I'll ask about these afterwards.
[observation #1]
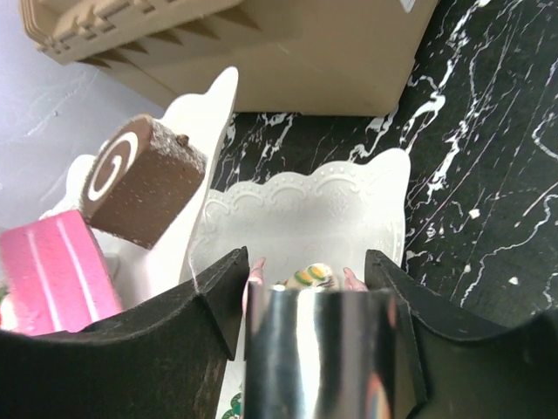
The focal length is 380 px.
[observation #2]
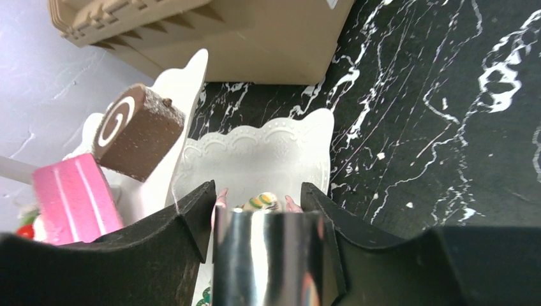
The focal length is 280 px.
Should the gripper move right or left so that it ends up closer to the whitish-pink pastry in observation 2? left
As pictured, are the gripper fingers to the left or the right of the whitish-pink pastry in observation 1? right
